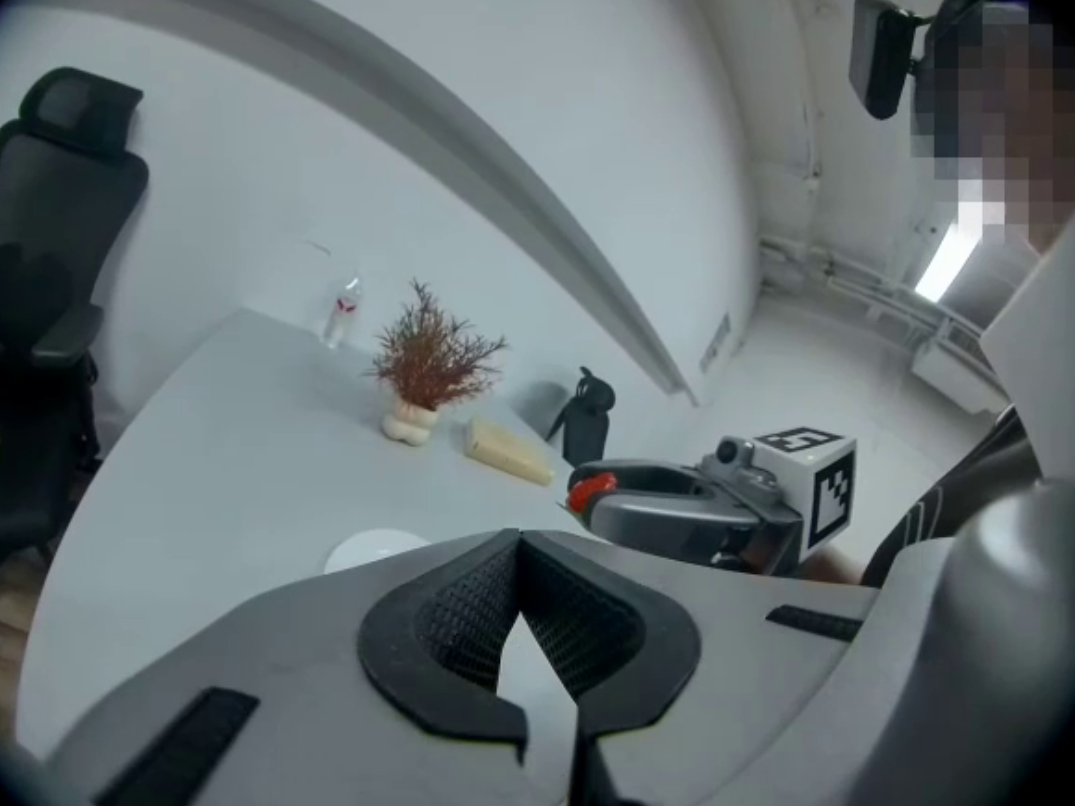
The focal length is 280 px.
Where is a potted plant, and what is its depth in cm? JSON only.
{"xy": [434, 358], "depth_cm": 47.0}
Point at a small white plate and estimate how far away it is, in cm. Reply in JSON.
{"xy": [380, 543], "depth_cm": 27.5}
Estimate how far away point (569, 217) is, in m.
0.874
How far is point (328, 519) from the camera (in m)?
0.270
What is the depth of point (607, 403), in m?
1.363
